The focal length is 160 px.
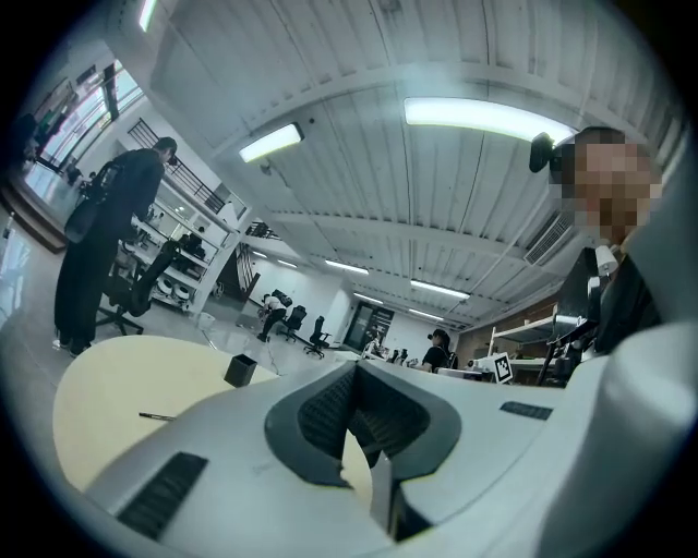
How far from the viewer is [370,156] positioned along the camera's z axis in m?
1.593

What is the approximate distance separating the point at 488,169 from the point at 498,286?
2587 millimetres

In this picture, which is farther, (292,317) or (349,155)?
(292,317)

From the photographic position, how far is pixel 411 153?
137.2 cm

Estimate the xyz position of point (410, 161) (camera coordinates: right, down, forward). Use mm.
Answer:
(609, -1195, 1467)

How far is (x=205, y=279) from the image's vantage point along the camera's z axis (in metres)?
2.705

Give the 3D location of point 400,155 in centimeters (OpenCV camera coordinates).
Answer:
(50.2, -125.0, 144.4)

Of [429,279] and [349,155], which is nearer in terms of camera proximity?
[349,155]

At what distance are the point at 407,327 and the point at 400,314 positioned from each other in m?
0.444

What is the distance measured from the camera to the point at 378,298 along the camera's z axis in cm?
490.7

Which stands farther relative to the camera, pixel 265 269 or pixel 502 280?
pixel 265 269

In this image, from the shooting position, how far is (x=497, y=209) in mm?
1438

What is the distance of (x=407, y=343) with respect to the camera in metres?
4.542

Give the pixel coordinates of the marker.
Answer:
(155, 416)

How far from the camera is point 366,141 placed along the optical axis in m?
1.426

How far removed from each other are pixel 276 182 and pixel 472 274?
401.7cm

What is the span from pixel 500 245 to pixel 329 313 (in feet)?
13.786

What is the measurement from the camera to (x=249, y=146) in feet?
4.887
